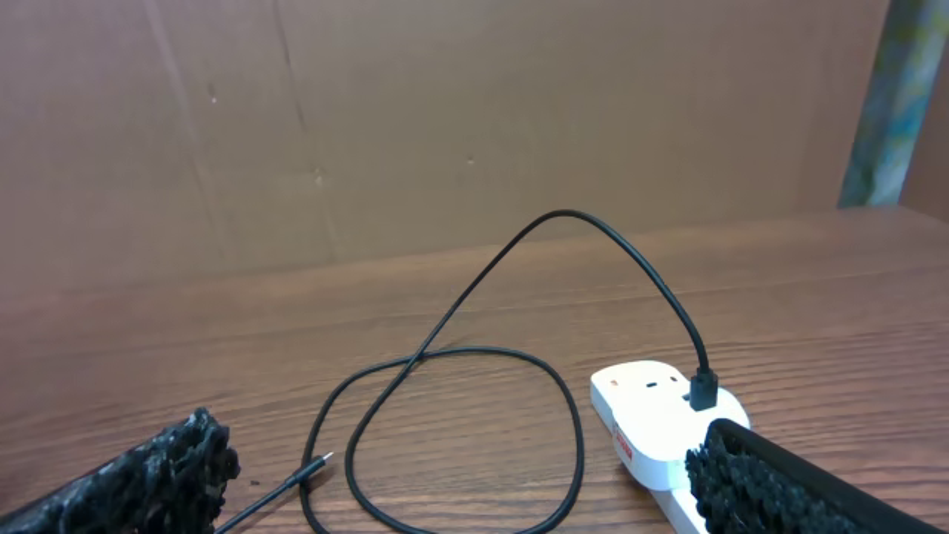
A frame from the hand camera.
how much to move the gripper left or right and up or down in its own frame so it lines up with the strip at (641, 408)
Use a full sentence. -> The sideways and vertical offset from the gripper's axis to the strip at (641, 408) is 9.6 cm right and 11.6 cm down.
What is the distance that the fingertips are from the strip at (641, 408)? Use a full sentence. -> The distance separating the strip at (641, 408) from the fingertips is 20.7 cm.
